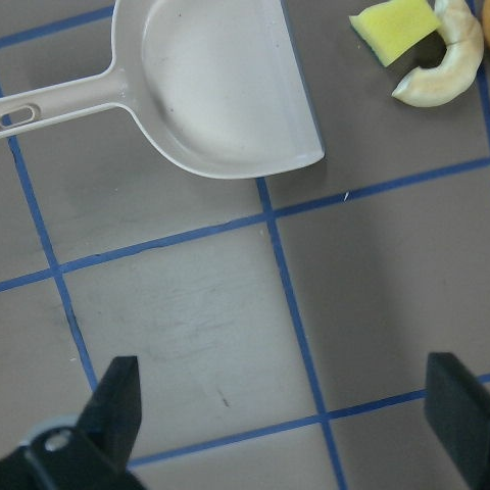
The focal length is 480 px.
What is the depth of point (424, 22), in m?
0.445
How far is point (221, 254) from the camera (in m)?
0.509
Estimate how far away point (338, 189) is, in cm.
49.6
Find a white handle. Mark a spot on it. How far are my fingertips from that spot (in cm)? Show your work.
Where the fingertips would meet: at (282, 359), depth ≈ 15.9 cm
White handle: at (13, 114), depth ≈ 45.5 cm
Ahead = object depth − fingertip depth = 45.5 − 15.9 = 29.6 cm
Right of the fingertips ≈ -23.5 cm
Down from the fingertips ≈ -16.2 cm
Distance = √(ahead² + right² + down²) = √(29.6² + (-23.5)² + (-16.2)²) = 41.1 cm
